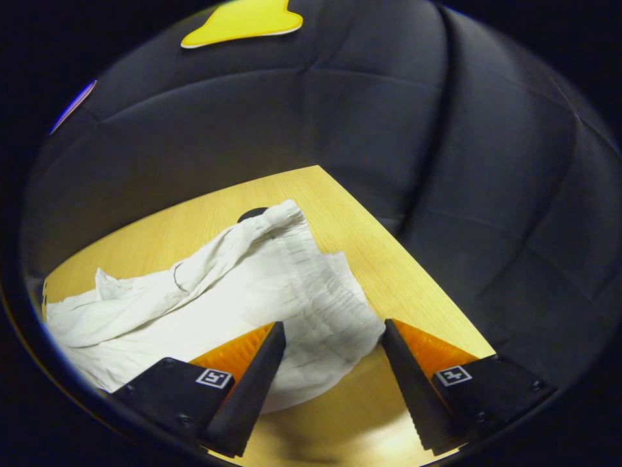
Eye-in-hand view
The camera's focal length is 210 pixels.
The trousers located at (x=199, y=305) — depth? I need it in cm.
The range from the camera to the trousers located at (x=199, y=305) is 15.4 cm.
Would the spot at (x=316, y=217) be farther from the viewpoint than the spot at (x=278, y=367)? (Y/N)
Y
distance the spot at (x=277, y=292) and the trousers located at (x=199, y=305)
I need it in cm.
The straight-line distance between the spot at (x=277, y=292) and the trousers located at (x=199, y=305) is 7.5 cm.
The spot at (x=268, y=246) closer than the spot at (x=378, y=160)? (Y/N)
Y
